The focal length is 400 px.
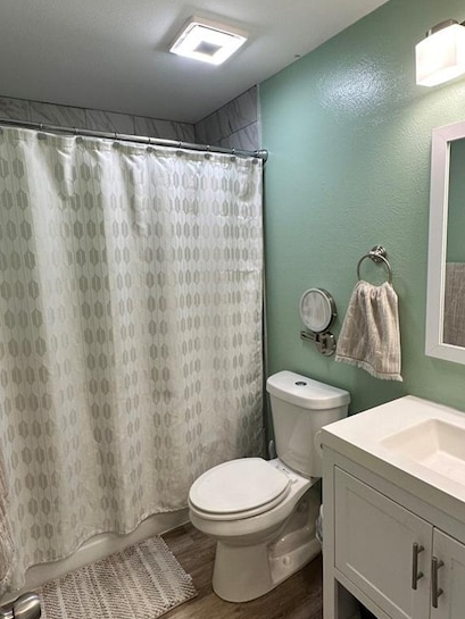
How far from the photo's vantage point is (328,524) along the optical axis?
1338 mm

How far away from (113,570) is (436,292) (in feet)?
6.09

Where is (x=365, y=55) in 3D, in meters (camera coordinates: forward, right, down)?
(1.51, 0.52, -0.99)

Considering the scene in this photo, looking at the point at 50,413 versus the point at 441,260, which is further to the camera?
the point at 50,413

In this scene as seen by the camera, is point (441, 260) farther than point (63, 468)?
No

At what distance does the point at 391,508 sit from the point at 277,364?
1.17 m

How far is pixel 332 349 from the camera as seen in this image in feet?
6.00

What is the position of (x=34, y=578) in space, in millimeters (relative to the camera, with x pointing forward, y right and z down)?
(1790, -883, 1201)

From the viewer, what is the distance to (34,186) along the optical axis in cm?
157

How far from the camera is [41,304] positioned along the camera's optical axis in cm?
163

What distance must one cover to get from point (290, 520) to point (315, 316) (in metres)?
0.95

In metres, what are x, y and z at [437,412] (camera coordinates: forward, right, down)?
(1.36, 0.70, 0.35)

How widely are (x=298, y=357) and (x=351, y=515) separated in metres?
0.91

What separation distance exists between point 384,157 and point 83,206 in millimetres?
1258

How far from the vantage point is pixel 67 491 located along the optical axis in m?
1.77

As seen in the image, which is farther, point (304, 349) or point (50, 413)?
point (304, 349)

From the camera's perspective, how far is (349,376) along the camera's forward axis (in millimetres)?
1763

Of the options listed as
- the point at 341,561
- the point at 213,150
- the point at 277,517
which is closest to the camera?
the point at 341,561

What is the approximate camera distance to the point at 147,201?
184cm

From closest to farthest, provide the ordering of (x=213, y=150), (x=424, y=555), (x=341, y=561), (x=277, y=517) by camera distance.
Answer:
(x=424, y=555), (x=341, y=561), (x=277, y=517), (x=213, y=150)

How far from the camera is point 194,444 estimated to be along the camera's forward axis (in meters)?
2.10

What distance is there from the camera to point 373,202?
5.14ft

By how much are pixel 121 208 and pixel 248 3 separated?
3.05ft
